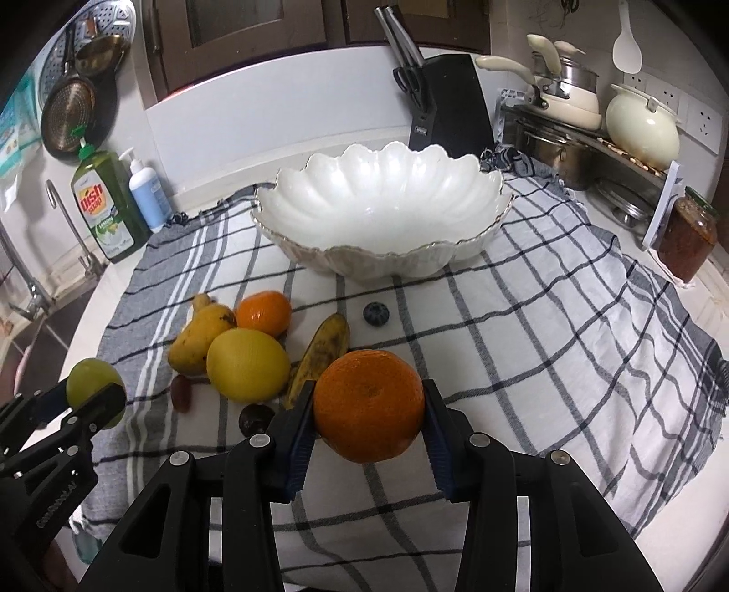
- does the camera sit more than 0.29 metres from the white scalloped bowl near (387, 258)
1: Yes 2: No
- 2
- Please tell me the depth of the knife block near (449, 107) as seen from the camera.
1: 0.626 metres 2: 1.047 metres 3: 0.374 metres
- 3
- The point at (429, 78): how much farther than the point at (150, 406)?
1: 0.240 metres 2: 0.134 metres 3: 0.075 metres 4: 0.042 metres
- 2
- From where the camera sits, does the point at (221, 285) lie nearer than the point at (175, 465)?
1: Yes 2: No
- 2
- What is the depth value of the point at (154, 415)?
1: 0.188 metres 2: 0.127 metres
- 1
- How far is the white scalloped bowl near (387, 258) to the knife block near (449, 107)?
1: 0.620 metres 2: 0.379 metres
- 2
- From where this photo was taken, how far away is the point at (462, 123)?
1: 0.401 metres 2: 0.788 metres
- 1
